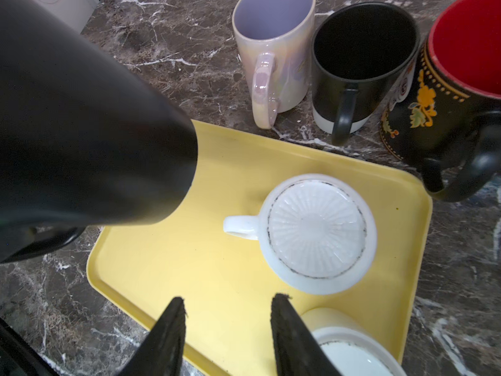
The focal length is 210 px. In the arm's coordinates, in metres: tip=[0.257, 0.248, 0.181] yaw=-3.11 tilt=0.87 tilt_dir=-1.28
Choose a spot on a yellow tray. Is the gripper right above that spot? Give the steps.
Yellow tray: pixel (175, 257)
Spot straight below the gripper: (269, 285)
Offset right in the picture ≈ -0.124 m
Offset up in the picture ≈ 0.032 m
Picture right, in the arm's axes = (cos(yaw), sin(yaw)) = (cos(-3.11), sin(-3.11)) = (-1.000, -0.032)
Picture up, in the arm's axes = (-sin(yaw), cos(yaw)) = (0.032, -1.000)
Move = offset right × picture right + offset up × picture up = -0.124 × (-1.000, -0.032) + 0.032 × (0.032, -1.000) = (0.125, -0.028) m
New position = tip + move = (0.257, 0.248) + (0.125, -0.028) = (0.382, 0.220) m
Distance to move = √(0.125² + (-0.028)²) = 0.128 m
Lined up (within 0.02 m)? 0.128 ≥ 0.02, so no
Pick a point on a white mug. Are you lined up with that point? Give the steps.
White mug: pixel (313, 229)
Spot straight below the gripper: (269, 285)
Offset right in the picture ≈ 0.048 m
Offset up in the picture ≈ 0.042 m
Picture right, in the arm's axes = (cos(yaw), sin(yaw)) = (cos(-3.11), sin(-3.11)) = (-1.000, -0.032)
Picture up, in the arm's axes = (-sin(yaw), cos(yaw)) = (0.032, -1.000)
Move = offset right × picture right + offset up × picture up = 0.048 × (-1.000, -0.032) + 0.042 × (0.032, -1.000) = (-0.047, -0.044) m
New position = tip + move = (0.257, 0.248) + (-0.047, -0.044) = (0.210, 0.204) m
Distance to move = √((-0.047)² + (-0.044)²) = 0.064 m
Lined up (within 0.02 m)? 0.064 ≥ 0.02, so no
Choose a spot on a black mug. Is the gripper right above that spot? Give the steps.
Black mug: pixel (365, 41)
Spot straight below the gripper: (269, 285)
Offset right in the picture ≈ 0.128 m
Offset up in the picture ≈ 0.228 m
Picture right, in the arm's axes = (cos(yaw), sin(yaw)) = (cos(-3.11), sin(-3.11)) = (-1.000, -0.032)
Picture up, in the arm's axes = (-sin(yaw), cos(yaw)) = (0.032, -1.000)
Move = offset right × picture right + offset up × picture up = 0.128 × (-1.000, -0.032) + 0.228 × (0.032, -1.000) = (-0.121, -0.232) m
New position = tip + move = (0.257, 0.248) + (-0.121, -0.232) = (0.136, 0.016) m
Distance to move = √((-0.121)² + (-0.232)²) = 0.262 m
Lined up (within 0.02 m)? 0.262 ≥ 0.02, so no
